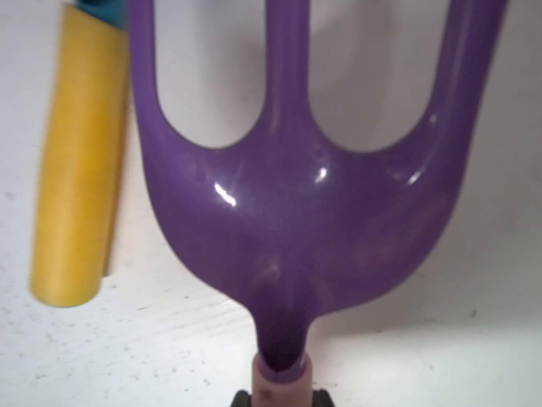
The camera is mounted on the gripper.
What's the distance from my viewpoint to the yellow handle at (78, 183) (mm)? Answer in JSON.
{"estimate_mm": 94}
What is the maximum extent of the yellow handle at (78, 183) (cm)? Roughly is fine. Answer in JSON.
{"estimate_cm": 10}
